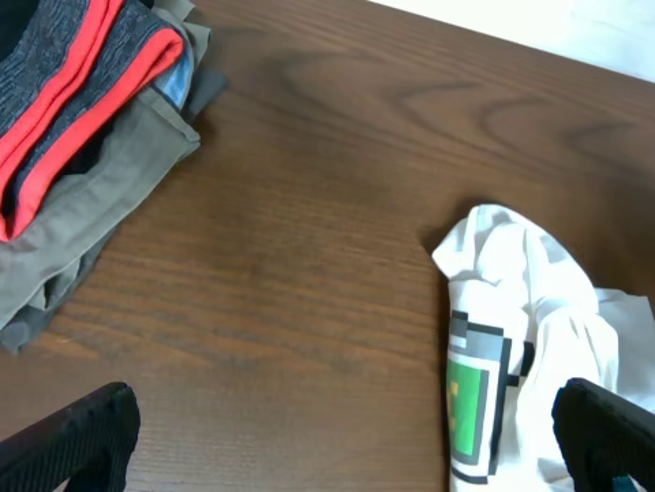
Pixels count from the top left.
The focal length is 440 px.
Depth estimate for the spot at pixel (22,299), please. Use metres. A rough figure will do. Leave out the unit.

0.25

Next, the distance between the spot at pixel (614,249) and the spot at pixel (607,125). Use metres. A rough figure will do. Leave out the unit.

0.14

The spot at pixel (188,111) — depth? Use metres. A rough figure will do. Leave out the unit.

0.33

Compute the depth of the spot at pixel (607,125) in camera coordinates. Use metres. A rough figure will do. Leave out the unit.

0.47

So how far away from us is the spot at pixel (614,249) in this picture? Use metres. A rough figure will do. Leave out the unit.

0.43

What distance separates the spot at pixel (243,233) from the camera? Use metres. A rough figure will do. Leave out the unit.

0.35

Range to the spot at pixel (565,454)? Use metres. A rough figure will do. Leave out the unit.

0.09

